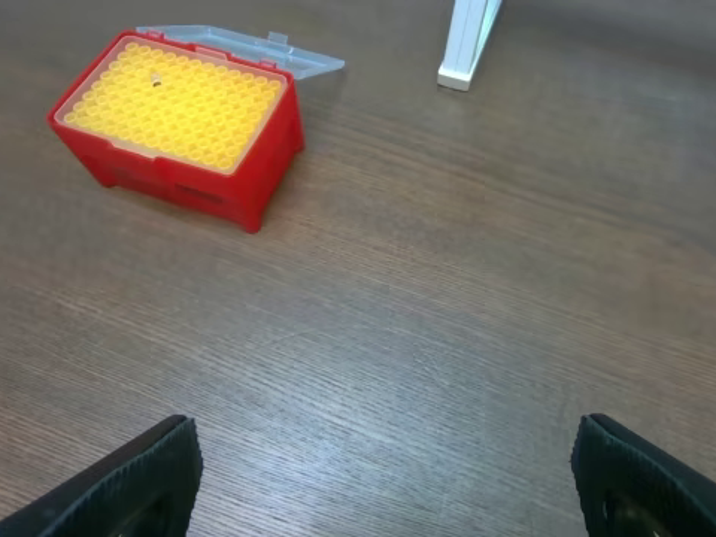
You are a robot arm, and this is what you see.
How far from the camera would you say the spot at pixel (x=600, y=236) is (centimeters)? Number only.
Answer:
31.3
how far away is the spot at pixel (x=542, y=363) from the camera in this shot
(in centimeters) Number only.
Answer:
27.7
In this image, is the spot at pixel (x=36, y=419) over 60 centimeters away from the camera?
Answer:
No.
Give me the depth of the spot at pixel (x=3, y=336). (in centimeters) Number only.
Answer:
29.6
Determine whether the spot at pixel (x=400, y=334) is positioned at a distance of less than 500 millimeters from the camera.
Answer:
Yes.
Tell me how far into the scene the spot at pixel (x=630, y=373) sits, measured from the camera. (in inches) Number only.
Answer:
10.7
